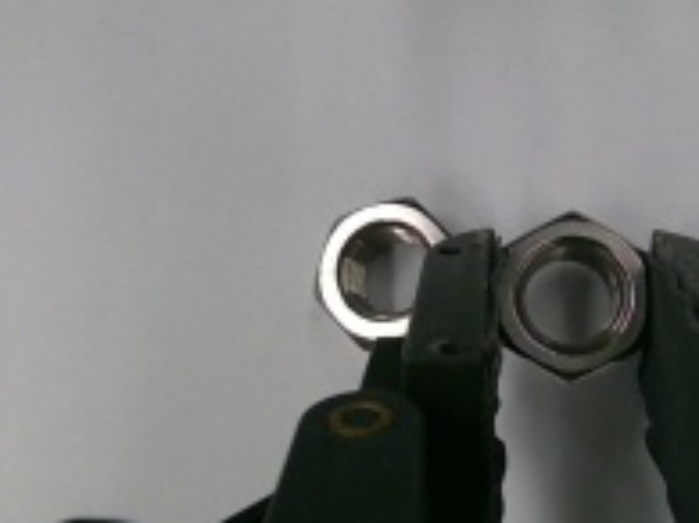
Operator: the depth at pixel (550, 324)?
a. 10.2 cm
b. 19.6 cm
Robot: a.
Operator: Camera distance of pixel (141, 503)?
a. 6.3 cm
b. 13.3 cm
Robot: b.
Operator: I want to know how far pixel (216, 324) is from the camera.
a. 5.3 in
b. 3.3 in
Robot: a.
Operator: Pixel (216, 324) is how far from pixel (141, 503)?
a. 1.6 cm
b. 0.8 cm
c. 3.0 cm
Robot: c.
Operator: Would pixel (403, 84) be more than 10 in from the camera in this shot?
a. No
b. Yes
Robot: a.
